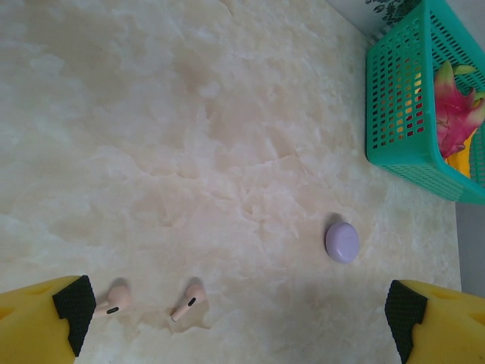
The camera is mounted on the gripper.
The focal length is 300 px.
Prompt: To retreat from the lilac round charging case at (341, 241), should a gripper at the image's centre head left or right in the picture?
Response: Left.

Prompt: Pushed sideways the long way to the frame's border, which border does the teal basket at (394, 114) hit, left or right?
Response: Left.

